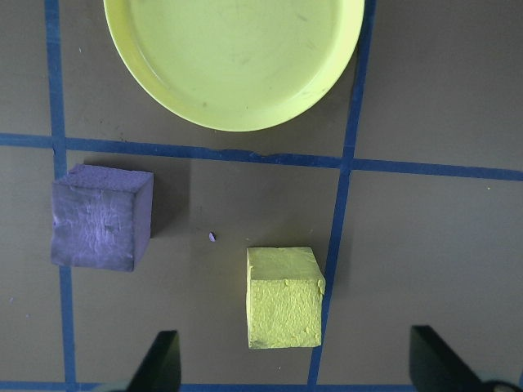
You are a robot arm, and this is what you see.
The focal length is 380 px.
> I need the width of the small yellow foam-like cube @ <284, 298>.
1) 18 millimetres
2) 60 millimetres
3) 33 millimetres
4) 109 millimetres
2) 60 millimetres
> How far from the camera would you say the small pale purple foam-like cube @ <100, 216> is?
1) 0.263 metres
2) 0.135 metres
1) 0.263 metres
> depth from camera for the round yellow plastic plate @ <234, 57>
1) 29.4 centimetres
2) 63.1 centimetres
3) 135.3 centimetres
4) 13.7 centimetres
1) 29.4 centimetres
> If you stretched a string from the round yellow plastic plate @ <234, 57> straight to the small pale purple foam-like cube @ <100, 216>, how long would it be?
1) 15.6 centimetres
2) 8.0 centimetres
1) 15.6 centimetres
